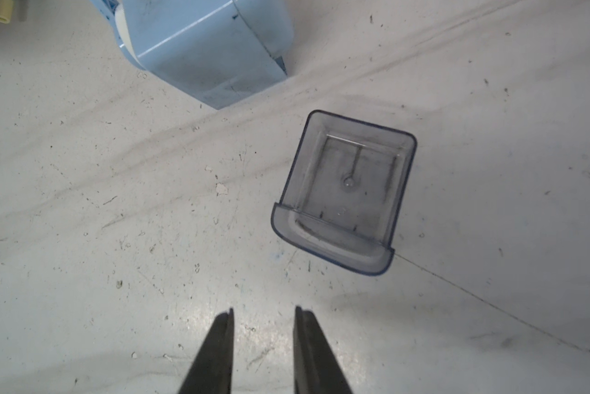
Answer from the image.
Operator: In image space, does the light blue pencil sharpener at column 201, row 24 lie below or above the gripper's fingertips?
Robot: above
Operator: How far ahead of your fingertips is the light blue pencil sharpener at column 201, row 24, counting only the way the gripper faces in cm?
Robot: about 7.0 cm
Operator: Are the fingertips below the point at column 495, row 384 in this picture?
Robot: no
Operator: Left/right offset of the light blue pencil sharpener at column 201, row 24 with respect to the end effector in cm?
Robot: left: 2.6 cm
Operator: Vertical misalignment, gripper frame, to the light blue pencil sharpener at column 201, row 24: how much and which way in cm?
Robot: up: 7.5 cm
